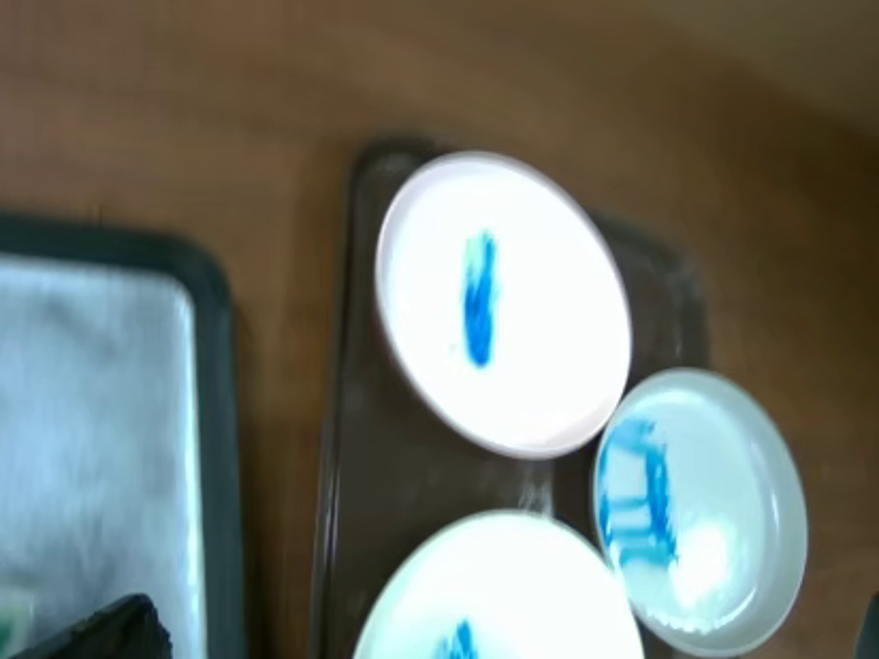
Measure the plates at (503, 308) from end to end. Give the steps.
Actual size ≈ 18.6 cm
Endpoints: (431, 163), (574, 449)
Size in pixels = sqrt((574 - 431)^2 + (449 - 163)^2) = 320 px
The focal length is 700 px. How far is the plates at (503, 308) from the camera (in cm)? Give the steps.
Distance = focal length * actual size / size in pixels = 700 * 18.6 / 320 = 40.7 cm
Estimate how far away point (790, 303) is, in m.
0.640
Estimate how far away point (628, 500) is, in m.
0.447
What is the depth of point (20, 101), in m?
0.298
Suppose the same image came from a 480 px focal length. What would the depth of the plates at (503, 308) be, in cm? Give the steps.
Distance = focal length * actual size / size in pixels = 480 * 18.6 / 320 = 27.9 cm
